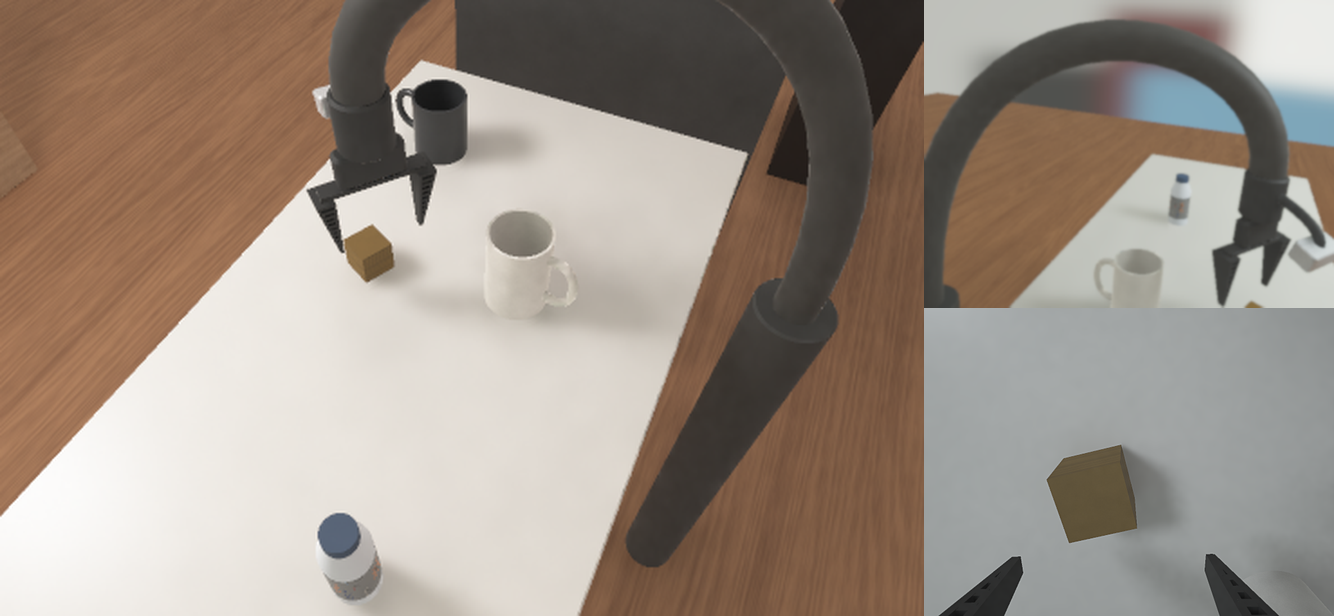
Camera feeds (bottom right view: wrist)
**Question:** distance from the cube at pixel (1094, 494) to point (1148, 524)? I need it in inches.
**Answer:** 2.6 in

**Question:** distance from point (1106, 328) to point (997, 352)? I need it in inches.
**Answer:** 2.6 in

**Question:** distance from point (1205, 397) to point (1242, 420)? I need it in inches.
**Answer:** 1.1 in

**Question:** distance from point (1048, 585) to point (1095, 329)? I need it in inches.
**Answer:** 7.4 in

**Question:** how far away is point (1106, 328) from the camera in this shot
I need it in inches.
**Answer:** 6.0 in

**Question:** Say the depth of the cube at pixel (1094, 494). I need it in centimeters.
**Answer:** 14.1 cm

